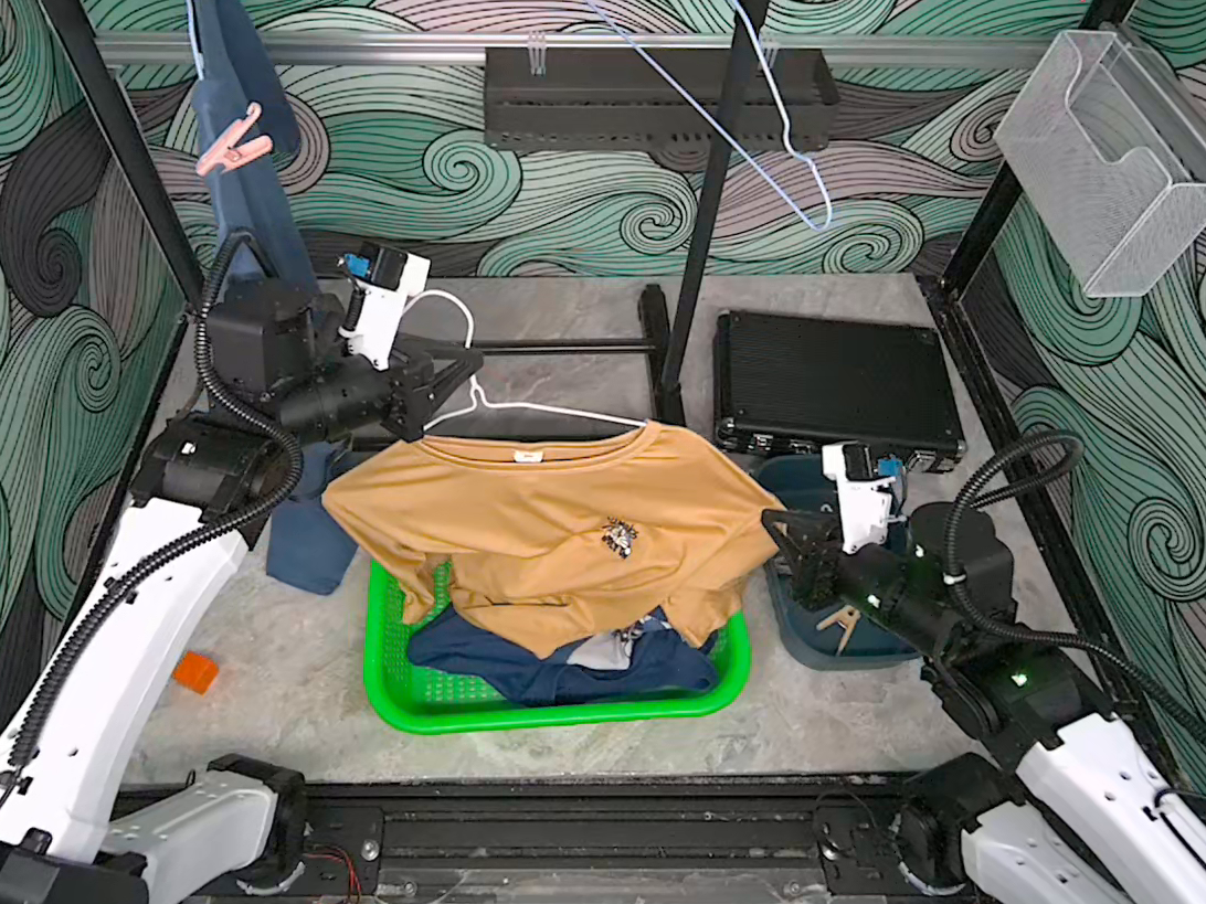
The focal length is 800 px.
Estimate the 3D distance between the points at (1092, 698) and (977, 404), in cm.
62.8
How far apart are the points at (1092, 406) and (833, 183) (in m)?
0.434
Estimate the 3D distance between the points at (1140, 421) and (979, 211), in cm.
38.9
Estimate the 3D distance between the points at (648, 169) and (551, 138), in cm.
16.3
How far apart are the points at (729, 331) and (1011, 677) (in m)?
0.599
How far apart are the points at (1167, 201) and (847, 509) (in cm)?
43.6
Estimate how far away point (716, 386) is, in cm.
110.1
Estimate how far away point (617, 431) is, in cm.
73.5
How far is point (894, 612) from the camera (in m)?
0.637
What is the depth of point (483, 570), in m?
0.833
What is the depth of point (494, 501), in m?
0.783
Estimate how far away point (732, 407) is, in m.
1.007
